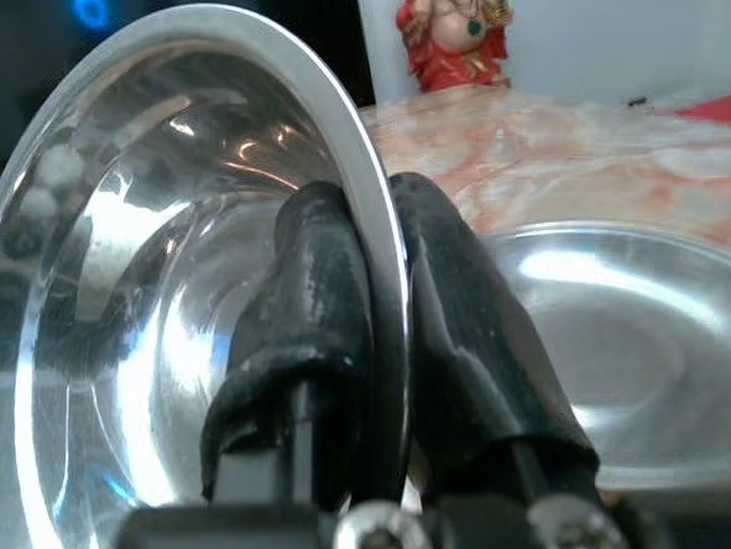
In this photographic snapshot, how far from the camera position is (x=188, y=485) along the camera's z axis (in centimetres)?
13.6

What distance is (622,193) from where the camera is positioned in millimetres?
423

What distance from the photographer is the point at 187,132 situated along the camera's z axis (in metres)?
0.13

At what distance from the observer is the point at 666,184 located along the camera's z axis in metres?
0.42

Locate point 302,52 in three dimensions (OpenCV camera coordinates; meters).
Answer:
(-0.010, -0.036, 0.079)

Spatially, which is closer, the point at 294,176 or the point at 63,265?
the point at 294,176

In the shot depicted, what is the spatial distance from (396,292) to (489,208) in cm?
39.1

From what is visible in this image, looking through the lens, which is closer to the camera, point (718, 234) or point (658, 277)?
point (658, 277)

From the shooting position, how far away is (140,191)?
0.14 m

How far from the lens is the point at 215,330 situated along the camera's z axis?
13.8 centimetres

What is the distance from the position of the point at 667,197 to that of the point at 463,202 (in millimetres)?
164

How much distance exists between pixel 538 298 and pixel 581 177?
231mm

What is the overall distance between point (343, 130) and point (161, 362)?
0.339ft

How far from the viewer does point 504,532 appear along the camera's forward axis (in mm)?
52

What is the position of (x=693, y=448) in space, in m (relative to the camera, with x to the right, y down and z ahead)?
(0.125, 0.067, 0.192)

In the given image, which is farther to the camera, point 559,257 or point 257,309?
point 559,257

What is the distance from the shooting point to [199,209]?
0.14m
